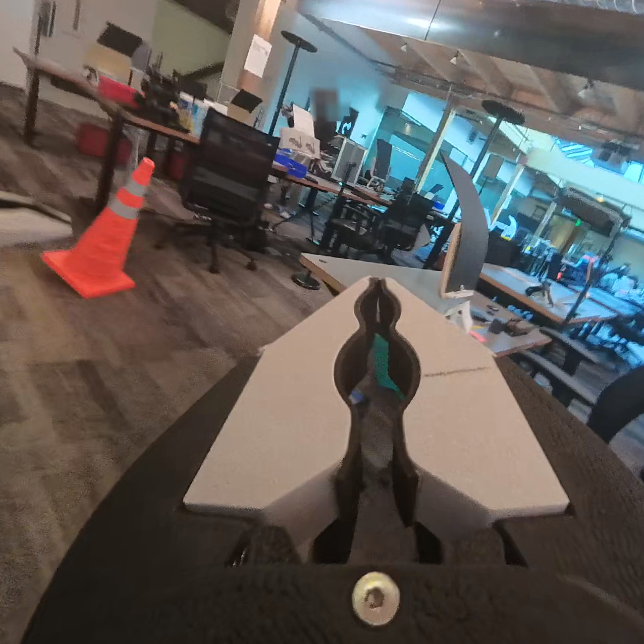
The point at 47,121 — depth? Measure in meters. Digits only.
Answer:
5.120
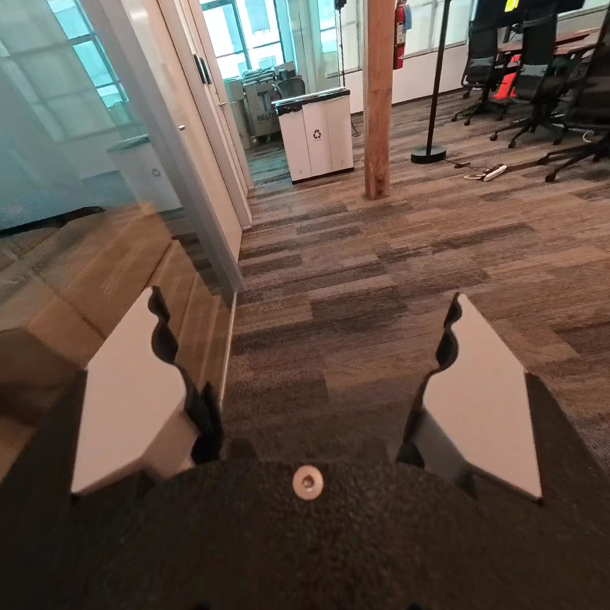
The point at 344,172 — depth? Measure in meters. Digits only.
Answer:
3.118
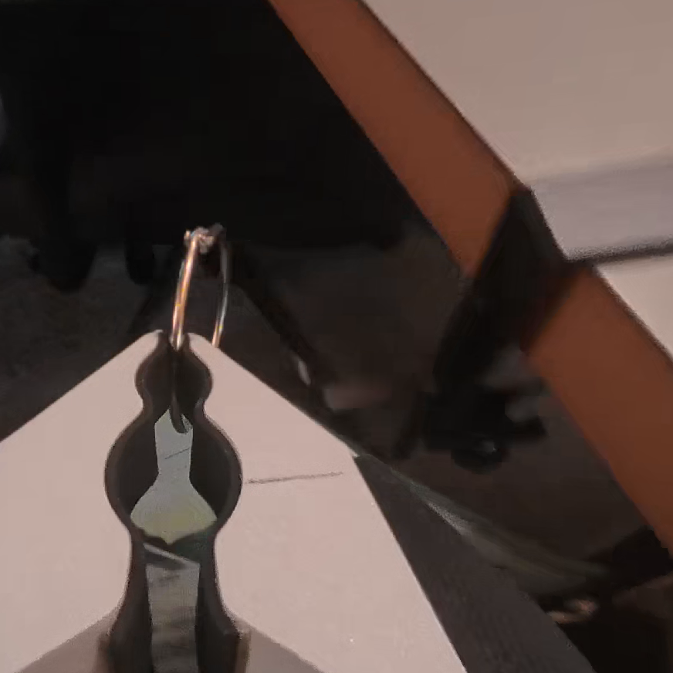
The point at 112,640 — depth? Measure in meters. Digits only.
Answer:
0.063
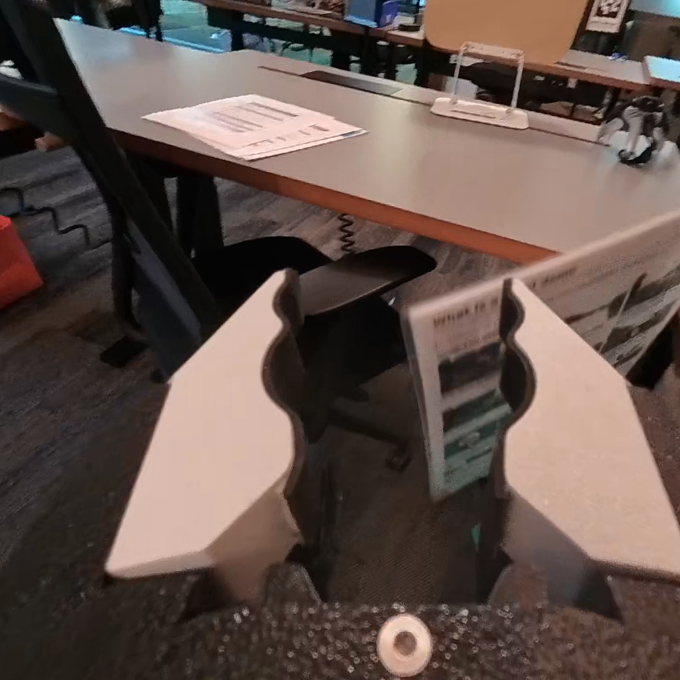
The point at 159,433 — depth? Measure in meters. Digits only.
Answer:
0.085
